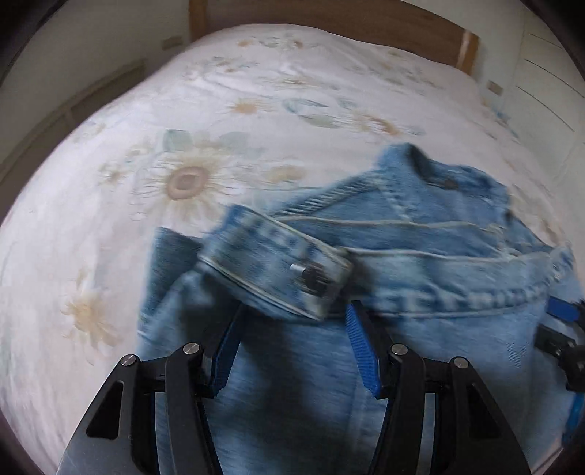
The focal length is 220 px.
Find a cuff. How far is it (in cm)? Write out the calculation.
Pixel: (277, 270)
Edge pixels: (212, 233), (339, 291)
Span in the image = sqrt((339 - 212)^2 + (291 - 233)^2) = 140 px
Actual span ≈ 7.1 cm
Depth = focal length * actual span / span in the image = 220 * 7.1 / 140 = 11.2 cm
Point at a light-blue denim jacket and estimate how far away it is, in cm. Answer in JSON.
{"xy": [420, 255], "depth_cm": 12.9}
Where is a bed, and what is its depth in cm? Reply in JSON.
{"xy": [255, 91], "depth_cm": 33.9}
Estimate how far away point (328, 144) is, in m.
0.231
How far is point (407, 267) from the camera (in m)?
0.125
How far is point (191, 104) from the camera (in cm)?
30.8
